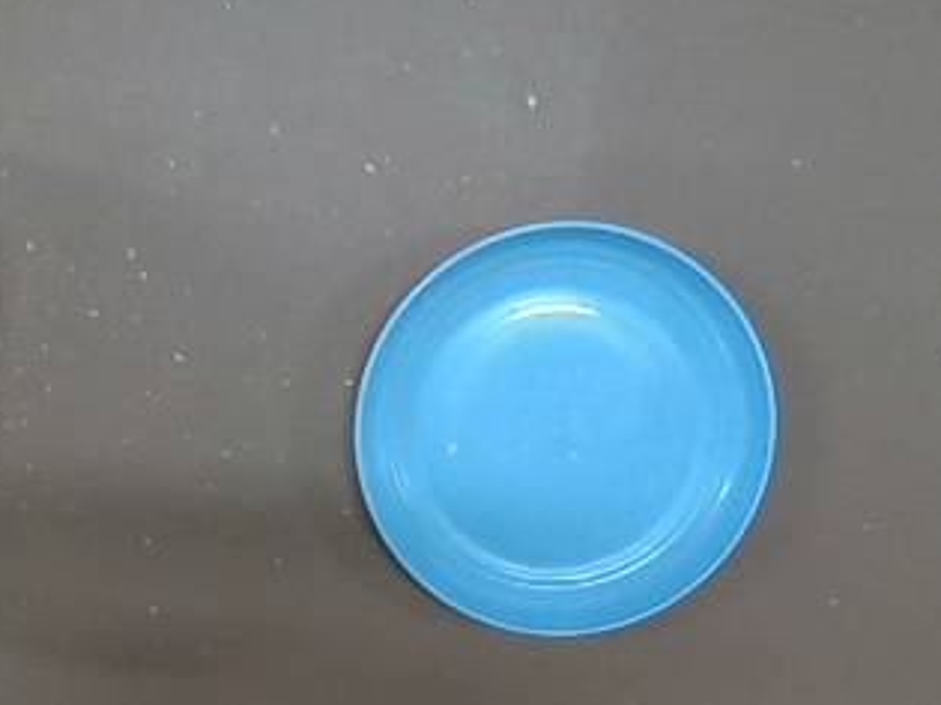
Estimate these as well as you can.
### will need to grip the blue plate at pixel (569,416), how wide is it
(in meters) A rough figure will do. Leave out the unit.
0.20

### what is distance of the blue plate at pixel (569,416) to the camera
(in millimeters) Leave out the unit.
564

